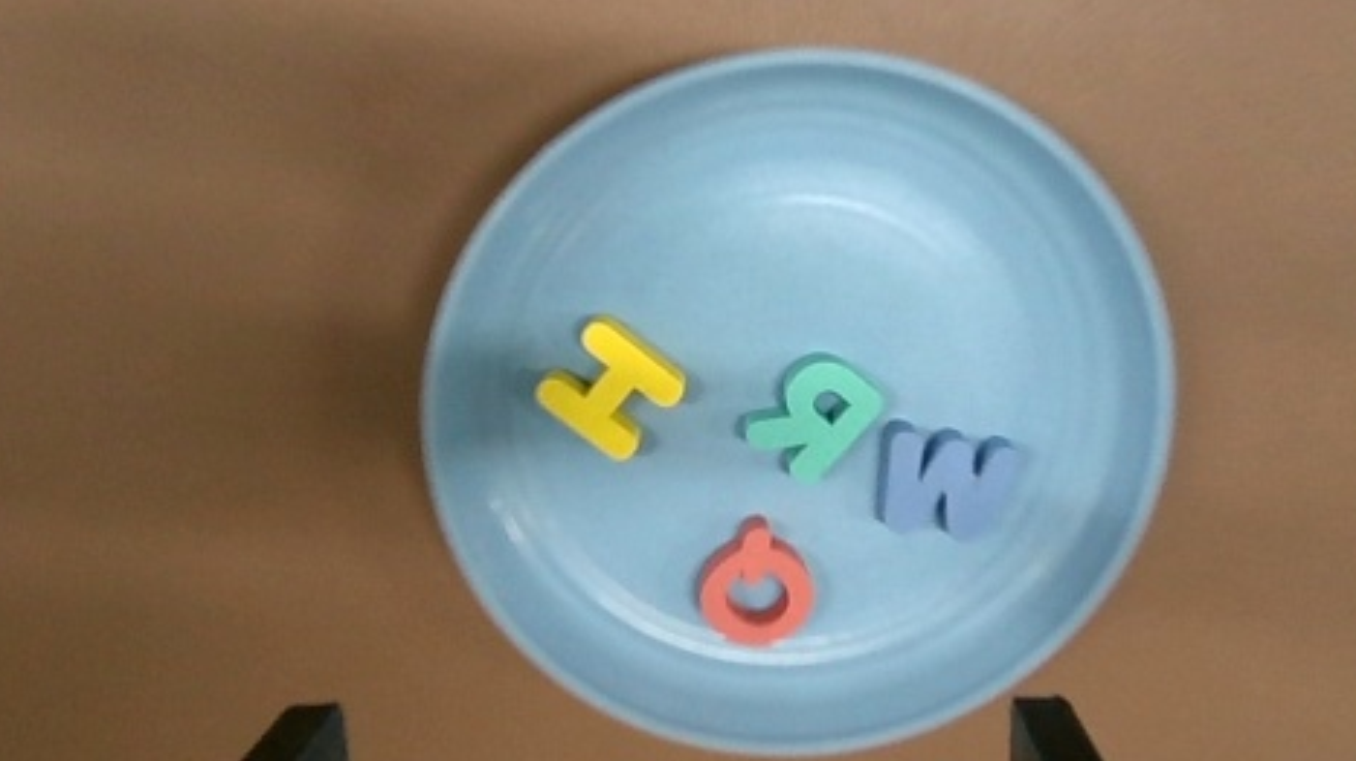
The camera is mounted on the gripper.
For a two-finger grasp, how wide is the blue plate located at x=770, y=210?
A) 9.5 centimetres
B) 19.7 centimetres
B) 19.7 centimetres
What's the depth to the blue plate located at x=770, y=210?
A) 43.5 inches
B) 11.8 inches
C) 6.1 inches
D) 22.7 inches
B) 11.8 inches
